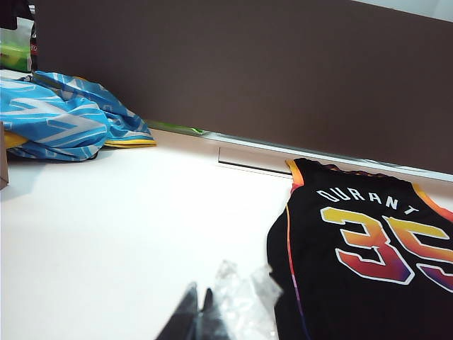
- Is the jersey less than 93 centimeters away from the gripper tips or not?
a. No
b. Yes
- b
